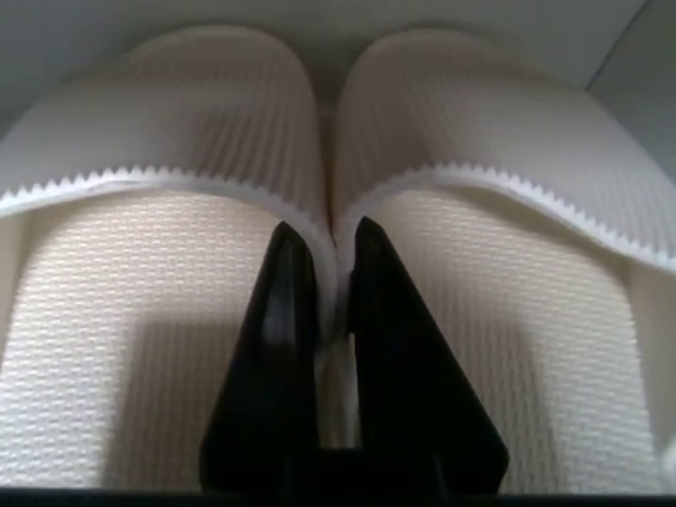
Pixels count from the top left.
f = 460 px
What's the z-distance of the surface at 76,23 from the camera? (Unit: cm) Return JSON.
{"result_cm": 16.1}
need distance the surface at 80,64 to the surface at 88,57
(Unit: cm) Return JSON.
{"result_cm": 0.5}
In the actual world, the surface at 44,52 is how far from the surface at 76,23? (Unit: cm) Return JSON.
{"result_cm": 1.9}
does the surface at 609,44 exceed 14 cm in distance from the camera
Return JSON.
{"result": true}
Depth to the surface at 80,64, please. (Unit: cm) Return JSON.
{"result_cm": 17.3}
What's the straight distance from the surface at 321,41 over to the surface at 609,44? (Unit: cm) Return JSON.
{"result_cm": 11.5}
